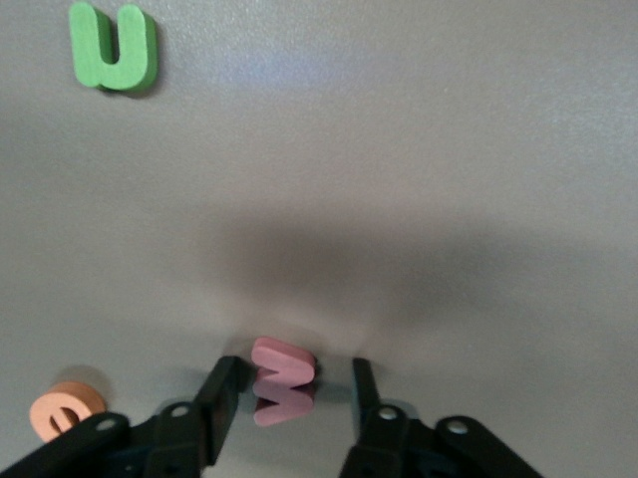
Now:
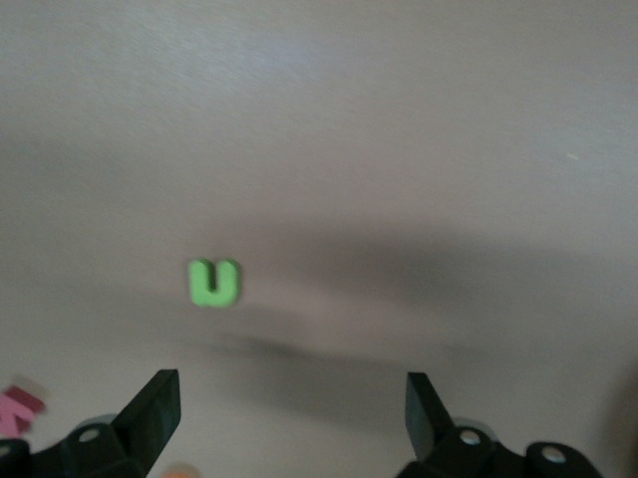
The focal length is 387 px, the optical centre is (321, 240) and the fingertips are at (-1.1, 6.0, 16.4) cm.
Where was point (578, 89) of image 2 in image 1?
out of view
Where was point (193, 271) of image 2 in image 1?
[78, 21]
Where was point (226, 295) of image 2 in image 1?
[132, 66]
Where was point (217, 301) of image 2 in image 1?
[119, 77]
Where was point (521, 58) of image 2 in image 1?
out of view
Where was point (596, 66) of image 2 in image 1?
out of view
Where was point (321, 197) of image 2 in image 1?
out of view
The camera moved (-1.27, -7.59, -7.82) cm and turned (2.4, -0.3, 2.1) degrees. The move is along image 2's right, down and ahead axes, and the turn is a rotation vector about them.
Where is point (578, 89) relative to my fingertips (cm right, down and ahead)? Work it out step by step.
In image 1: out of view, so can't triangulate
Depth ≈ 18.7 cm
Right of the camera ≈ 12.6 cm
Down from the camera ≈ -7.4 cm
Offset = (right, down, depth) - fingertips = (12.6, -7.4, 18.7) - (-1.1, 6.0, 16.4) = (13.7, -13.4, 2.3) cm
Between the fingers? no
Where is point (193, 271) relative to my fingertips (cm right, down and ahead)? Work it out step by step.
In image 1: (78, 21)
Lens distortion: small
With the camera's turn undone = (78, 21) rotated by (-2.4, 0.3, -2.1) degrees = (79, 51)
Disparity in y = 51 - 271 = -220 px
Pixels from centre = 51 - 240 = -189 px
Depth = (focal length · move down - pixels from centre · move ahead) / disparity = (387 · (-7.59) - (-189) · (-7.82)) / (-220) = (-2937.33 - 1477.98) / (-220) = -4415.31 / (-220) = 20.1 cm
Right of the camera = (x - centre x) · depth / focal length = (193 - 321) · 20.1 / 387 = -6.6 cm
Down from the camera = (y - centre y) · depth / focal length = (271 - 240) · 20.1 / 387 = 1.6 cm
Offset = (right, down, depth) - fingertips = (-6.6, 1.6, 20.1) - (-1.1, 6.0, 16.4) = (-5.5, -4.4, 3.7) cm
Between the fingers? no
